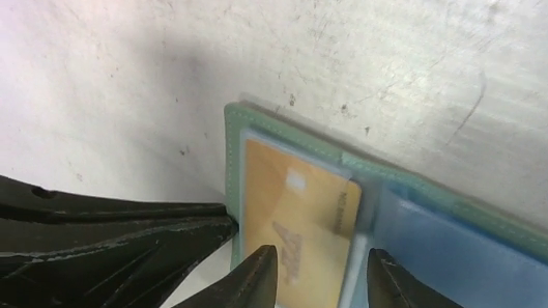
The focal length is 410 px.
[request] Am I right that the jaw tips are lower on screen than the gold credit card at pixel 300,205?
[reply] yes
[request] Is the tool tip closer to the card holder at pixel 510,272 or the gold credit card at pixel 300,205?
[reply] gold credit card
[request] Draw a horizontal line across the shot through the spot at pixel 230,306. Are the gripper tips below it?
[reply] no
